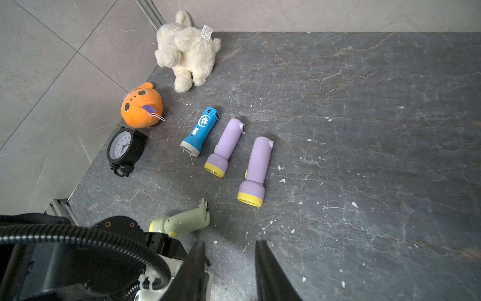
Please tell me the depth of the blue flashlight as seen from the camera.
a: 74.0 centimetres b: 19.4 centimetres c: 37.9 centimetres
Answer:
c
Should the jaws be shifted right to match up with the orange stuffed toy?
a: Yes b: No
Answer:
b
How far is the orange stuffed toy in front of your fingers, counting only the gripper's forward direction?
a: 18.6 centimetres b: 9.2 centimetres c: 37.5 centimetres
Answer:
c
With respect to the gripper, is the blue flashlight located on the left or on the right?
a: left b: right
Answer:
a
